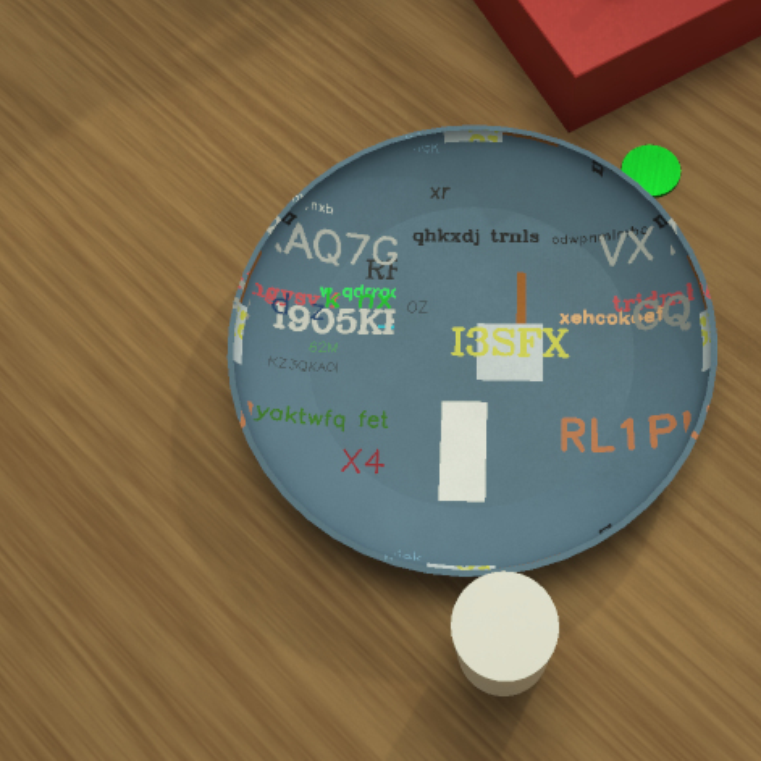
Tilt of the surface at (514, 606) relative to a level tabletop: 0°
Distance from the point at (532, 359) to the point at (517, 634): 0.115 m
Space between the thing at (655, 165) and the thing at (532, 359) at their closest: 0.013 m
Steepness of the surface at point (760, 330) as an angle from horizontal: 0°
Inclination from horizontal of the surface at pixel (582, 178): 37°
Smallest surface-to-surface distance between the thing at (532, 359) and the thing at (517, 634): 0.006 m
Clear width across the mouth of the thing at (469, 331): 0.164 m
